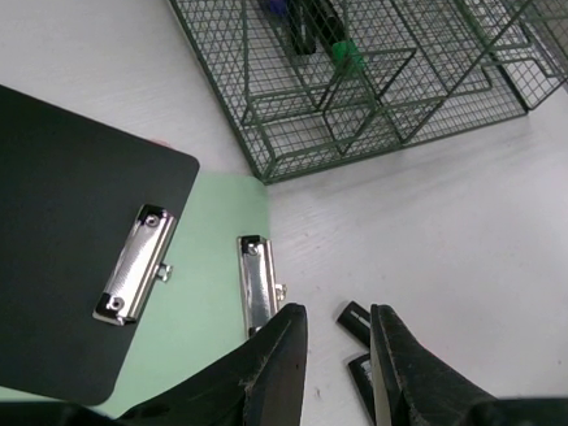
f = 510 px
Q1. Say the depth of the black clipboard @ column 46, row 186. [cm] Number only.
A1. 38.5

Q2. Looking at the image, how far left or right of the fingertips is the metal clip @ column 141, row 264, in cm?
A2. 15.8 left

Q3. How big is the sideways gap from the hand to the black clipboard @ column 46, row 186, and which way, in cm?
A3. 23.1 left

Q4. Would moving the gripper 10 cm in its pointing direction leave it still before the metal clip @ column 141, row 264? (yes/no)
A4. Yes.

